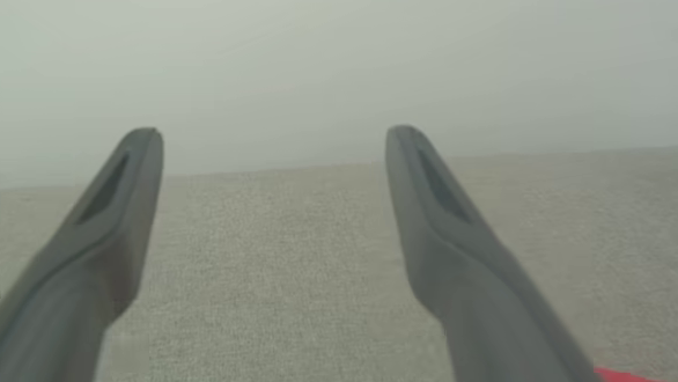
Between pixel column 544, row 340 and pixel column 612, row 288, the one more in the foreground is pixel column 544, row 340.
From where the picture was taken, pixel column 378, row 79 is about 66.6 centimeters away.
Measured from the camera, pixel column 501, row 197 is 46.1 centimeters away.
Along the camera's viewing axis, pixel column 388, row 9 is 62.6 centimeters out.
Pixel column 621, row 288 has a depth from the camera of 36.5 centimeters.
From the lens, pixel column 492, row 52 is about 67.4 centimeters away.
